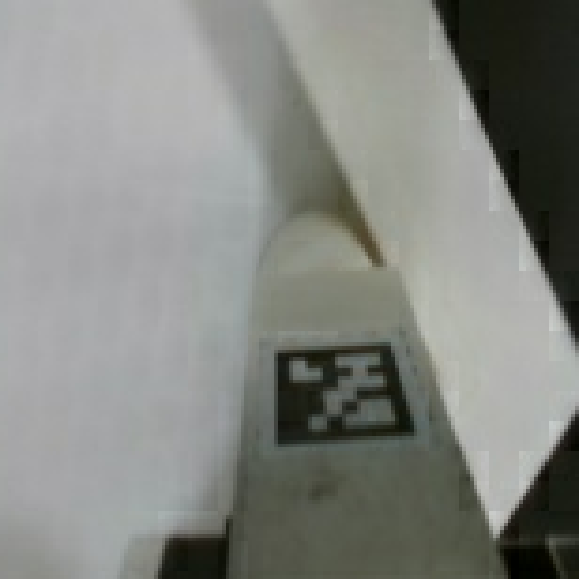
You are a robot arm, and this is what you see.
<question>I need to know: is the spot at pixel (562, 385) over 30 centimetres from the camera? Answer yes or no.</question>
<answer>no</answer>
